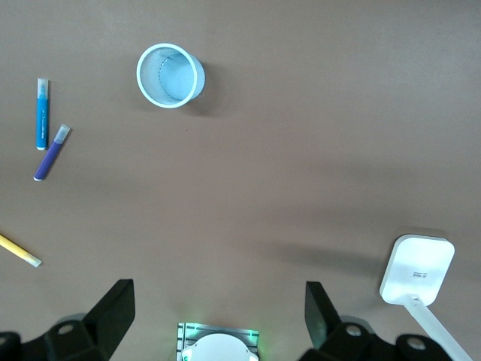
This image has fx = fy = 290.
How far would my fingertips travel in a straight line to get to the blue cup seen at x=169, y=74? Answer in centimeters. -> 44.4 cm.
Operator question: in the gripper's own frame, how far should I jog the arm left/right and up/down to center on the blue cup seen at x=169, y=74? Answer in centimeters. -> Left: 11.4 cm, up: 20.7 cm.
